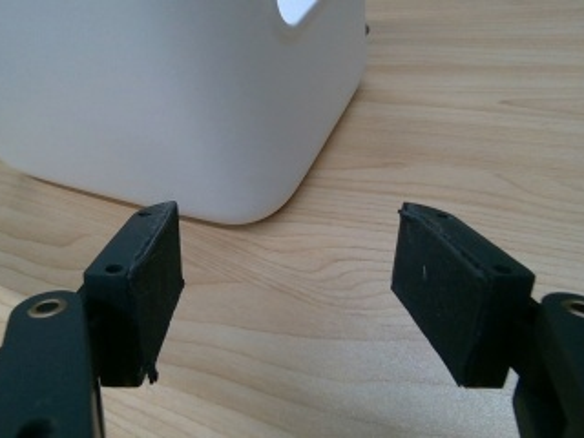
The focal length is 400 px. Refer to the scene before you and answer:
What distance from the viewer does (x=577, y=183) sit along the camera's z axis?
191 mm

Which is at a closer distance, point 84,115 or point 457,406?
point 457,406

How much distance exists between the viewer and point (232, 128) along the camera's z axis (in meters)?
0.16

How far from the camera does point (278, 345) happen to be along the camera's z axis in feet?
0.54

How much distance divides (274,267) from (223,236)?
0.121 feet

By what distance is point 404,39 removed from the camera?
312 mm

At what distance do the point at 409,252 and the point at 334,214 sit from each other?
10.9cm

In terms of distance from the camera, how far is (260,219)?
20.0 cm

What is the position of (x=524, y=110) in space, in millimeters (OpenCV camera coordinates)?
(128, -60, 231)

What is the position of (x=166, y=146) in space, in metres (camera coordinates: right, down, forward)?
(-0.054, -0.031, 0.166)

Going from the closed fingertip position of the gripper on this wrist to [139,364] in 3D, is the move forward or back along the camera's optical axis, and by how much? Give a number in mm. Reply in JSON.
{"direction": "back", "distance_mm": 41}

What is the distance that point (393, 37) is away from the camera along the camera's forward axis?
0.32 m

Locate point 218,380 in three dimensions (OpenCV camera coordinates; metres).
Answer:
(-0.030, 0.065, 0.158)

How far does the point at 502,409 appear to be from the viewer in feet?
0.45

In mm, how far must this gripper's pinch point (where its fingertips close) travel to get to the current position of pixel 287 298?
71

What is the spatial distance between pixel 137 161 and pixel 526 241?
17.7 cm

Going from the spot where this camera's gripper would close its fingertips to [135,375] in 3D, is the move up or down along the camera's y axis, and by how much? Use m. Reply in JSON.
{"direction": "down", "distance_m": 0.023}

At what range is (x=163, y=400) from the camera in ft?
0.51

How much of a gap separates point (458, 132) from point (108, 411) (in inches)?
8.78

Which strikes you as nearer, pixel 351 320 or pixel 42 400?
pixel 42 400

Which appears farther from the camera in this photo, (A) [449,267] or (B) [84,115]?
(B) [84,115]

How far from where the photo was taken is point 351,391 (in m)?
0.15

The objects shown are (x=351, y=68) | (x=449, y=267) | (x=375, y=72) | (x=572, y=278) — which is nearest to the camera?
(x=449, y=267)

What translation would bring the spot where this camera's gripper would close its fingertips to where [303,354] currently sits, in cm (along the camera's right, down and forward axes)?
(0.6, 4.8, 4.6)

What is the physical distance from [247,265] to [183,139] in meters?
0.07

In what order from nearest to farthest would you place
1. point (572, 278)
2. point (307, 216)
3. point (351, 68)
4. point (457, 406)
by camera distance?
point (457, 406), point (572, 278), point (307, 216), point (351, 68)

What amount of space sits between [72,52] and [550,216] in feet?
0.68
